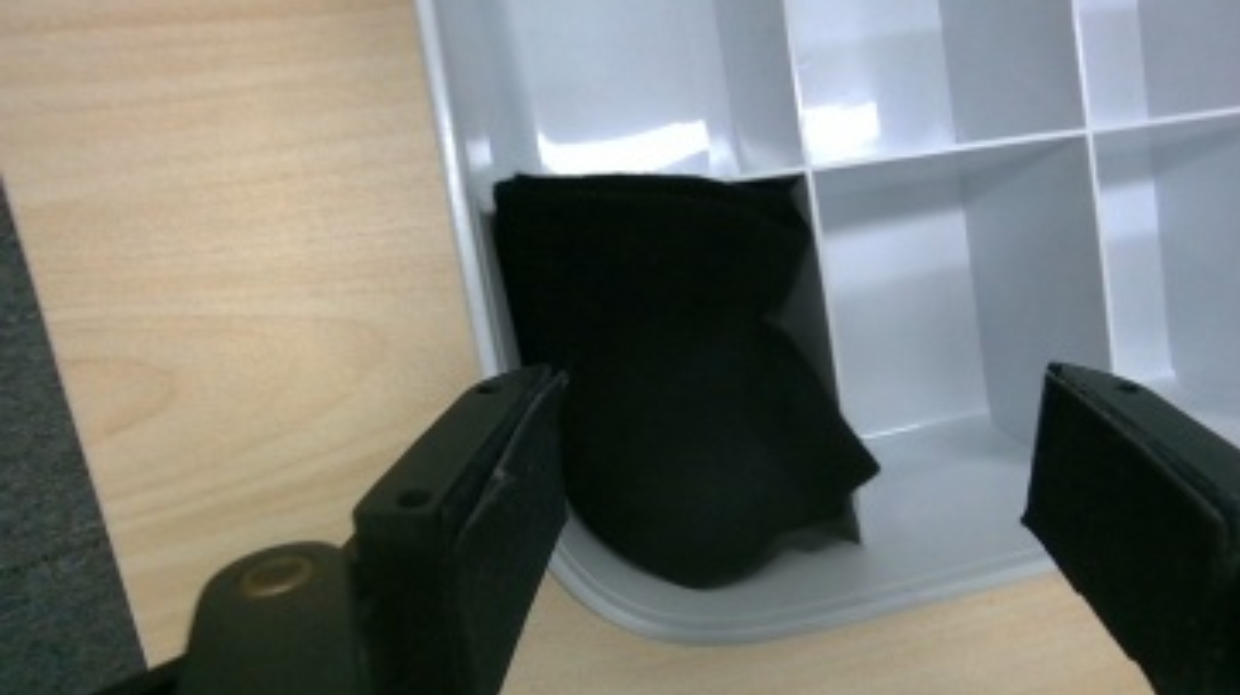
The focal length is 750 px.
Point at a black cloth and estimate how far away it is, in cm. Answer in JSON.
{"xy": [717, 460], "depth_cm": 14.5}
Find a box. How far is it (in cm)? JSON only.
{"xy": [936, 80], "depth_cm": 20.1}
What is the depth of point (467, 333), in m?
0.186
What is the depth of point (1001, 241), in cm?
18.9
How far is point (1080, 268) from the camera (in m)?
0.160
